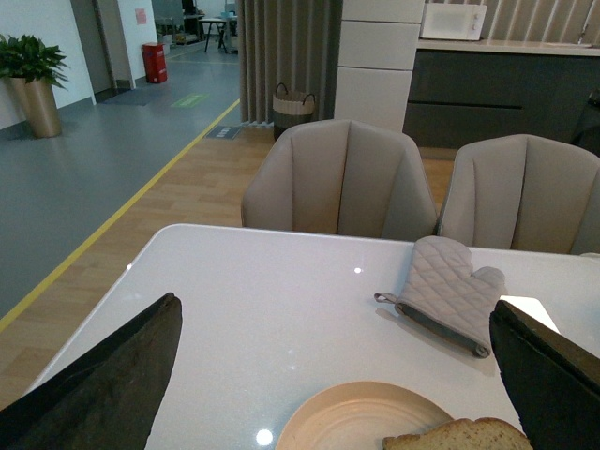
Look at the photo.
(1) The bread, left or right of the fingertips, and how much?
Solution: 18.0 cm right.
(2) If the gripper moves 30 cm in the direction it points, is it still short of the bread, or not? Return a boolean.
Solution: False
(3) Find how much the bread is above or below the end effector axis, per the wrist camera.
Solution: 30.9 cm down.
